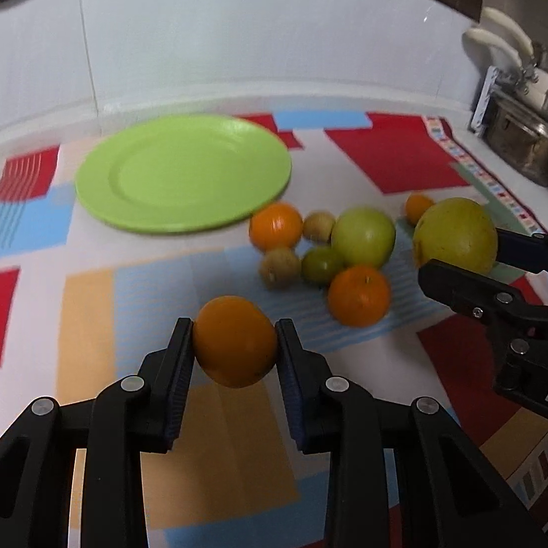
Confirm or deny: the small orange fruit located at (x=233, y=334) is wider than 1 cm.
Yes.
